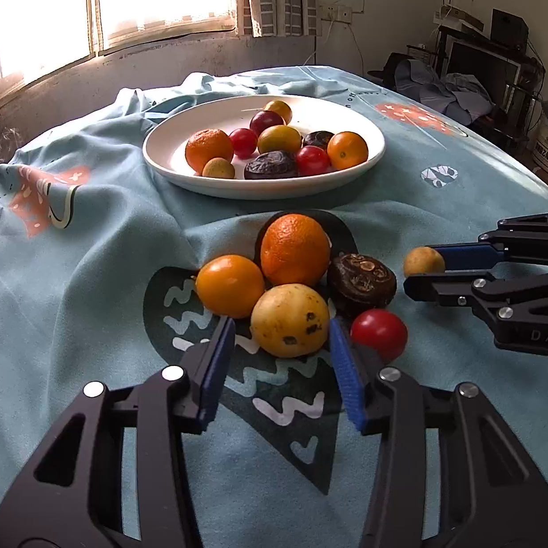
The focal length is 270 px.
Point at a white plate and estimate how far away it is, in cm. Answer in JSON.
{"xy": [163, 148], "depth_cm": 26.0}
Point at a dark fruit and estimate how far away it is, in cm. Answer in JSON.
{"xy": [360, 282], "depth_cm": 14.3}
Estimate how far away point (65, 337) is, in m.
0.12
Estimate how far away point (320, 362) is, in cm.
13.5
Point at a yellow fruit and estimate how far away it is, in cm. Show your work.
Pixel: (291, 316)
Endpoints: (289, 283), (289, 357)
Apparent size = 357 - 283 = 74 px
Physical size: about 3.6 cm
Depth = focal length * physical size / apparent size = 270 * 3.6 / 74 = 13.1 cm
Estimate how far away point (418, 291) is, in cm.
14.5
